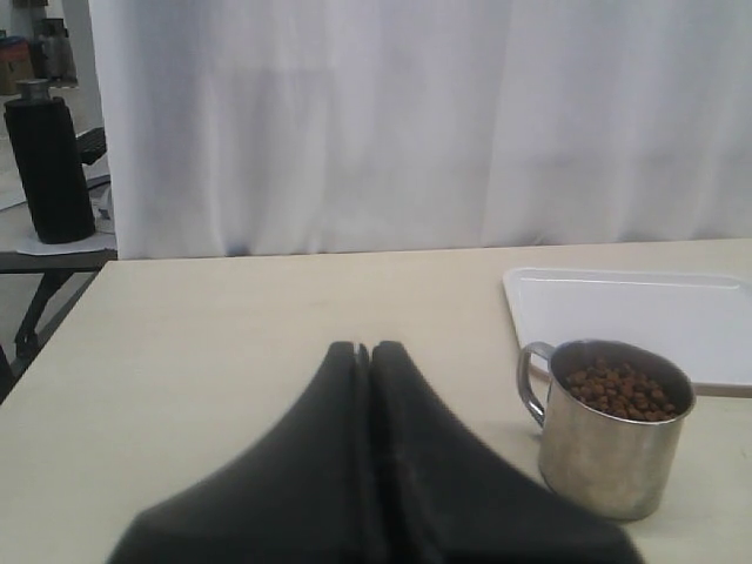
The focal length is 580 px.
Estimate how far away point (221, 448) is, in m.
0.405
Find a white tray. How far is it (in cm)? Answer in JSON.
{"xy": [635, 313], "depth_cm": 57.4}
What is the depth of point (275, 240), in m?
0.695
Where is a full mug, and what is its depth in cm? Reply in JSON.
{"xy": [615, 427], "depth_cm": 32.0}
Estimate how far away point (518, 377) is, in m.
0.415
